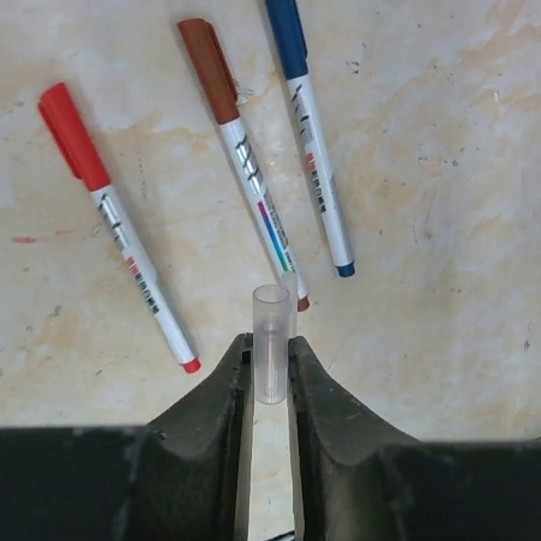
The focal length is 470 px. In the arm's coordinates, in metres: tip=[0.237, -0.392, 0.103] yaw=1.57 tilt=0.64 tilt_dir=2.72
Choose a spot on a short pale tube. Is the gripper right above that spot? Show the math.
Short pale tube: at (270, 299)
Going straight down, the gripper lands at: (273, 348)
Gap right in the image ≈ 0.000 m
Gap up in the image ≈ 0.016 m
Image right, in the arm's axes = (cos(yaw), sin(yaw)) = (cos(1.57), sin(1.57)) = (0.001, 1.000)
Image up, in the arm's axes = (-sin(yaw), cos(yaw)) = (-1.000, 0.001)
Move = gap right × image right + gap up × image up = 0.000 × (0.001, 1.000) + 0.016 × (-1.000, 0.001) = (-0.016, 0.000) m
Target = tip + move = (0.237, -0.392) + (-0.016, 0.000) = (0.221, -0.392) m
Distance to move = √((-0.016)² + 0.000²) = 0.016 m
Lined up (within 0.02 m)? 0.016 < 0.02, so yes
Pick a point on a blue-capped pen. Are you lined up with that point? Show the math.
Blue-capped pen: at (316, 168)
Going straight down, the gripper lands at: (273, 348)
Gap right in the image ≈ 0.045 m
Gap up in the image ≈ 0.052 m
Image right, in the arm's axes = (cos(yaw), sin(yaw)) = (cos(1.57), sin(1.57)) = (0.001, 1.000)
Image up, in the arm's axes = (-sin(yaw), cos(yaw)) = (-1.000, 0.001)
Move = gap right × image right + gap up × image up = 0.045 × (0.001, 1.000) + 0.052 × (-1.000, 0.001) = (-0.052, 0.045) m
Target = tip + move = (0.237, -0.392) + (-0.052, 0.045) = (0.185, -0.347) m
Distance to move = √((-0.052)² + 0.045²) = 0.069 m
Lined up (within 0.02 m)? 0.069 ≥ 0.02, so no
